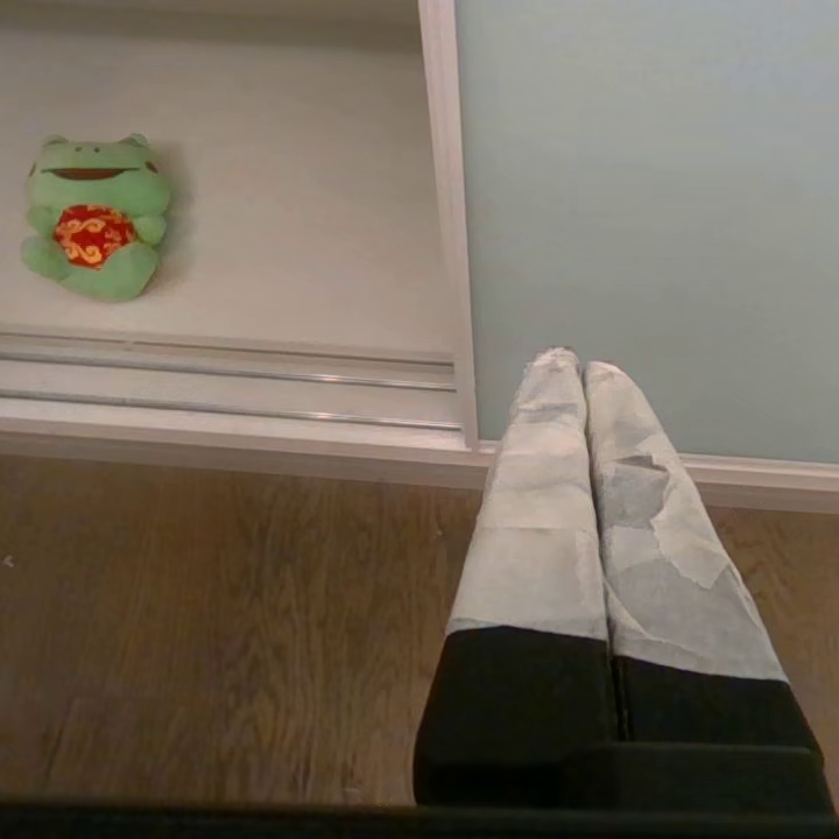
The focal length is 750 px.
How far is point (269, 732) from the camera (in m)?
0.64
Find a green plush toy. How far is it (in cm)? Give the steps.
Position in the image: (97, 184)
Edge pixels: (89, 295), (103, 142)
Size in pixels = √((103 - 89)² + (295 - 142)²) = 154 px
True size ≈ 15.3 cm
Distance = focal length · true size / size in pixels = 750 · 15.3 / 154 = 74.5 cm
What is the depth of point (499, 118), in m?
0.35
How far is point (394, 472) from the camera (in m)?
0.73
